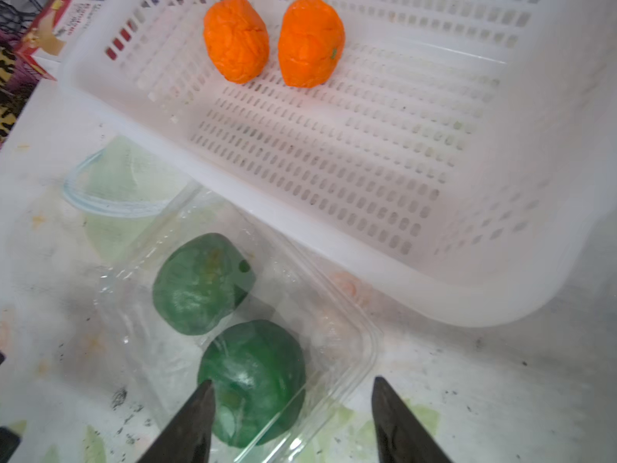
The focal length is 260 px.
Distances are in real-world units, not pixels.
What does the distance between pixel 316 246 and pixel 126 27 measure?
0.28 metres

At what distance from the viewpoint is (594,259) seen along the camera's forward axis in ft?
0.64

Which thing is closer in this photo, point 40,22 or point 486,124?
point 486,124

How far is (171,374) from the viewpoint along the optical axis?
0.718ft

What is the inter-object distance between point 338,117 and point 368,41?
0.08m

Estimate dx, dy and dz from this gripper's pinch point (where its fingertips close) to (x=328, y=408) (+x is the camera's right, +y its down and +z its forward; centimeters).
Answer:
(2.1, 7.0, 9.9)

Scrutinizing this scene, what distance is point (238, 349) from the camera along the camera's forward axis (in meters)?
0.16

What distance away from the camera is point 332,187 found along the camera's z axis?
0.812 feet

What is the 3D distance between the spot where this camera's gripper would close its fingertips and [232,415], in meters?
0.09

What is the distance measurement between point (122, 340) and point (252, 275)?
0.14 m

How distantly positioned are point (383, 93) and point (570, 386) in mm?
256

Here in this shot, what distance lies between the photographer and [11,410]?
0.24 meters

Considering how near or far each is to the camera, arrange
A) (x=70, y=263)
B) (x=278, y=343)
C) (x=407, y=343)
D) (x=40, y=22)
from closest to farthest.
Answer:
1. (x=278, y=343)
2. (x=407, y=343)
3. (x=70, y=263)
4. (x=40, y=22)

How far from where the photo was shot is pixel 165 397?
21.4 cm

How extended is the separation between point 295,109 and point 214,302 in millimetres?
202

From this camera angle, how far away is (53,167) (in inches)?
13.10

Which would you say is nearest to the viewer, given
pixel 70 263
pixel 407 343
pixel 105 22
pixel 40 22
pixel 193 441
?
pixel 193 441

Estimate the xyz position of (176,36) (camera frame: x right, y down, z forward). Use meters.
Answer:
(-0.143, -0.196, 0.278)

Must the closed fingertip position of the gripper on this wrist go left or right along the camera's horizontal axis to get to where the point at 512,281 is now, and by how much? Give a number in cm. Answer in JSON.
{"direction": "right", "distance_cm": 8.7}

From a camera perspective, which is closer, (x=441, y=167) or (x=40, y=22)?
(x=441, y=167)

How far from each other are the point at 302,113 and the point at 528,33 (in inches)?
7.84

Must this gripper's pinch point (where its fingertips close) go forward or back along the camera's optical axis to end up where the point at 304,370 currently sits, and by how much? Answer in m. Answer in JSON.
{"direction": "forward", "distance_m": 0.089}

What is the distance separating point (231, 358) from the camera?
0.532 ft

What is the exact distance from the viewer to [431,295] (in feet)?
0.38

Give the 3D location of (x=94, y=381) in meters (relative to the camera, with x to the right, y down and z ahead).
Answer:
(-0.204, 0.133, 0.229)

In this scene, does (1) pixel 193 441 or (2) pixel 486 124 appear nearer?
(1) pixel 193 441

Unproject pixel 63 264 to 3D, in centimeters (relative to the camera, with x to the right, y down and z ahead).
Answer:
(-28.2, 3.6, 27.9)
